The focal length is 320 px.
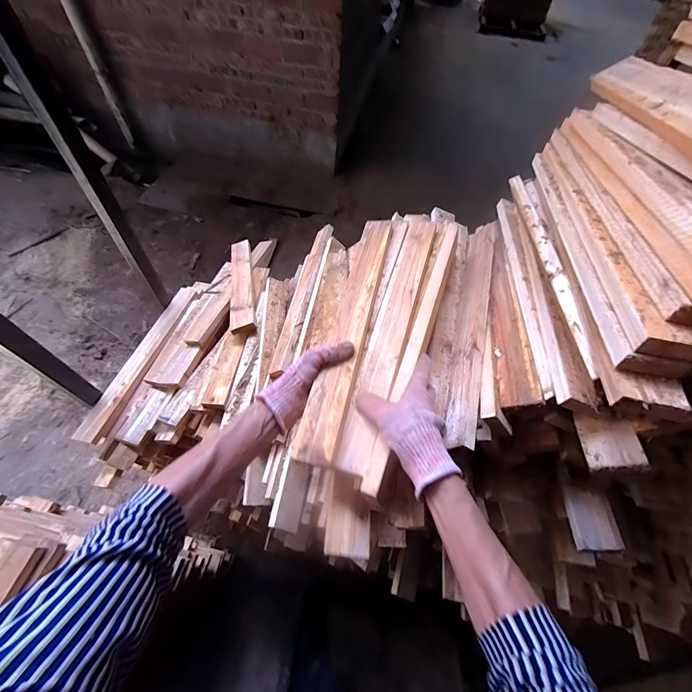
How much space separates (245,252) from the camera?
1.096m

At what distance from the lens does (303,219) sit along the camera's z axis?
2237 mm

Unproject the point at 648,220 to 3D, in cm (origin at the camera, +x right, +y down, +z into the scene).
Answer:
(30.9, -12.8, 32.9)

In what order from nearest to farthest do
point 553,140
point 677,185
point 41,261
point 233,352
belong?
point 677,185
point 553,140
point 233,352
point 41,261

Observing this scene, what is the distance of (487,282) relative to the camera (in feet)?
1.847

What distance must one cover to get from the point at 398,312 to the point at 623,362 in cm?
28.8

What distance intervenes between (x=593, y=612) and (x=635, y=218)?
1031 mm

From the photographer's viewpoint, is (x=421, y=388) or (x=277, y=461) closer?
(x=421, y=388)

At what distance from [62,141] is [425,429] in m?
0.771

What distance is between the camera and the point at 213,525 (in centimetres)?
121.4

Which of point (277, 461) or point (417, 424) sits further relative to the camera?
point (277, 461)

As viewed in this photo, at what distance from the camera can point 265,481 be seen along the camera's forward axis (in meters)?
0.642

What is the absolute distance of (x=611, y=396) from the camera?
0.954 feet

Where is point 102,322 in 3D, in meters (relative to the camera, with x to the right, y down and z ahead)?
(-1.273, -0.125, 1.685)

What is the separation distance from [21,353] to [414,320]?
30.07 inches

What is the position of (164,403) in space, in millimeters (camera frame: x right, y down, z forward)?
(-441, 139, 784)

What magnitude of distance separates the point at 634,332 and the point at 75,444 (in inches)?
71.80

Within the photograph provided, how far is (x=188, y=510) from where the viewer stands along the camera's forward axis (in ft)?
1.162

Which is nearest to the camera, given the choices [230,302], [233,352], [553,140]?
[553,140]

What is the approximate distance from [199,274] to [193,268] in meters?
0.053

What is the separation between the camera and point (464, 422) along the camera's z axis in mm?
414

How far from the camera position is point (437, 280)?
0.528m

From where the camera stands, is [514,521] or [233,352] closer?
[514,521]
